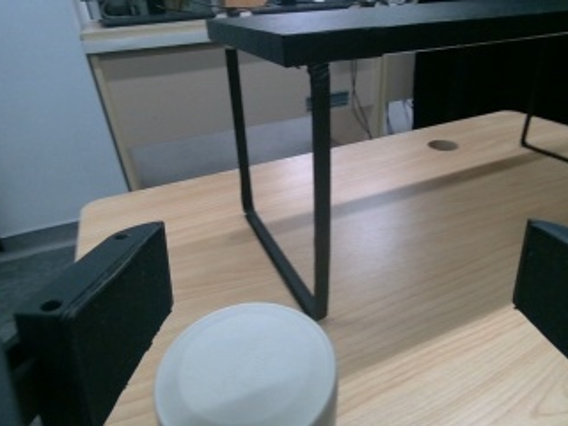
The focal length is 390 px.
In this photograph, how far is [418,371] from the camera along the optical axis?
330mm

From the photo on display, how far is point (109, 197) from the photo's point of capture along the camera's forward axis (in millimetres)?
693

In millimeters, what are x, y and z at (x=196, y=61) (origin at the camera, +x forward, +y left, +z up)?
(1533, 344, 598)

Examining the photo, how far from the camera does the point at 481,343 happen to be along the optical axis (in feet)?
1.155

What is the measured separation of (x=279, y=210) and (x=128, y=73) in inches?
45.79

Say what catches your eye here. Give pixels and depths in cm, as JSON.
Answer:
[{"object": "shelf leg", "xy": [320, 190], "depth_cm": 32.7}]

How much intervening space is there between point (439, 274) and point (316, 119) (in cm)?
26.0

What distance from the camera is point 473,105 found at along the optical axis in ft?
5.280

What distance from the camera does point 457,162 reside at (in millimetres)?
742

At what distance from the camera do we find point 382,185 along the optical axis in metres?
0.669

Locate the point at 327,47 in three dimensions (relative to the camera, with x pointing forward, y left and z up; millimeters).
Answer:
(263, -30, 114)

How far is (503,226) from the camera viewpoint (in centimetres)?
52.7

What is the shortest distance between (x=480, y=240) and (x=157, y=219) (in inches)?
18.57

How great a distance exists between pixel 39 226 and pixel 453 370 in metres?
1.776

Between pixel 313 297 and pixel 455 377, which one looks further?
pixel 313 297

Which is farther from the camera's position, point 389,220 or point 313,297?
point 389,220

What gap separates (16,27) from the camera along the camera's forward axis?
1.361m

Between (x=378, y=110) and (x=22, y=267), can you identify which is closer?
(x=22, y=267)
